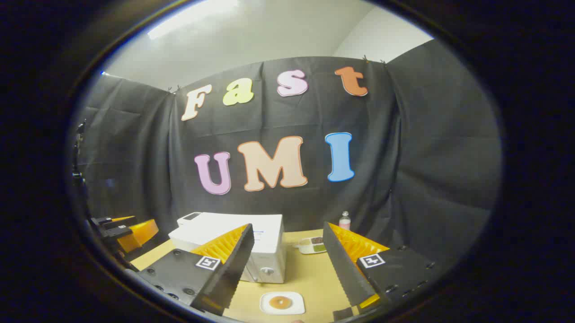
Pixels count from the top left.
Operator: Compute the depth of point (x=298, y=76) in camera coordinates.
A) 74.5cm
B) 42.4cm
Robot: A
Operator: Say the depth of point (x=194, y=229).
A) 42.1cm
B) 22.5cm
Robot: A
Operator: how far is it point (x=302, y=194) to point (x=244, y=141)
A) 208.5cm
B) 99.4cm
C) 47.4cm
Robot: C
